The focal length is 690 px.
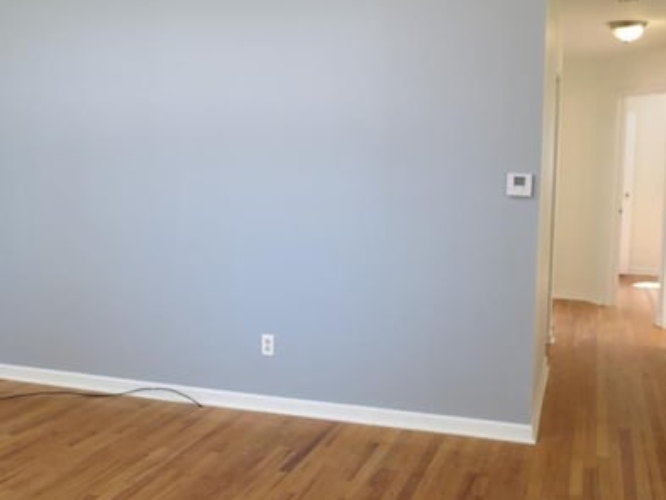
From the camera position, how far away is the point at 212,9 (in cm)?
370

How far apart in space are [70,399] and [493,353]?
2.41 meters

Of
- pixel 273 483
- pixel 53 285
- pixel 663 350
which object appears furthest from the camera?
pixel 663 350

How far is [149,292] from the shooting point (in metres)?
4.03

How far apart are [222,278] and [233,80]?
1.09m

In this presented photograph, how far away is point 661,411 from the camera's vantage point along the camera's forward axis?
3.83 m

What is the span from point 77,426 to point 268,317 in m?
1.10

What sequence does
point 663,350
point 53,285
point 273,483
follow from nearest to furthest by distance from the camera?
point 273,483, point 53,285, point 663,350

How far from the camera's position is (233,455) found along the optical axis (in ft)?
10.8

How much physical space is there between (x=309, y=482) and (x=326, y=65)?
203 cm

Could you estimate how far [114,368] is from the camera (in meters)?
4.17

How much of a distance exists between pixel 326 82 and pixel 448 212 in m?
0.93

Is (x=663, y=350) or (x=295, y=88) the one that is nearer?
(x=295, y=88)

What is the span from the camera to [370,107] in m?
3.48

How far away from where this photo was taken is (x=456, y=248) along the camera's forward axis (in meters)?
3.43

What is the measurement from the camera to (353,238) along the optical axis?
141 inches

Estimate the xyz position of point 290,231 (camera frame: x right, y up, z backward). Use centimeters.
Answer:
(-22, 10, -370)

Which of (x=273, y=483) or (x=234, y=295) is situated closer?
(x=273, y=483)

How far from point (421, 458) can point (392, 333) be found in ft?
2.14

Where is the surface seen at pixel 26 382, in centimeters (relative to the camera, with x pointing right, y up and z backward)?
(-185, -80, -434)

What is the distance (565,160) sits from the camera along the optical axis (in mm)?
6948

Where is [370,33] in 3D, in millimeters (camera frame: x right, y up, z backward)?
(191, 1106, -3440)

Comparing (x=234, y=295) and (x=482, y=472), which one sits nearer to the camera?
(x=482, y=472)
